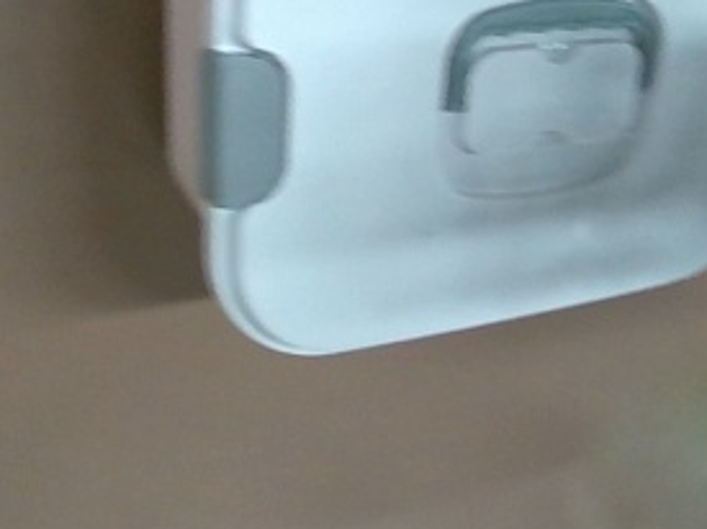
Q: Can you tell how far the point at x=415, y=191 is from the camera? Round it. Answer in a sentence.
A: It's 46 cm away.
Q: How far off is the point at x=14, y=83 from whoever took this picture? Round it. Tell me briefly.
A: 50 cm.
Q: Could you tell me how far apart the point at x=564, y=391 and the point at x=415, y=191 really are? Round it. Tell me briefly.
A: Estimated: 40 cm.
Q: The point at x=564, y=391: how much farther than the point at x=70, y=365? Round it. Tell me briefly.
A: Just about 23 cm.
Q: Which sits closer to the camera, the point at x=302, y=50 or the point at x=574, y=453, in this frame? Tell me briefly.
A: Going with the point at x=302, y=50.
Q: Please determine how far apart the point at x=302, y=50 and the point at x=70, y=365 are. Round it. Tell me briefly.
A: approx 28 cm
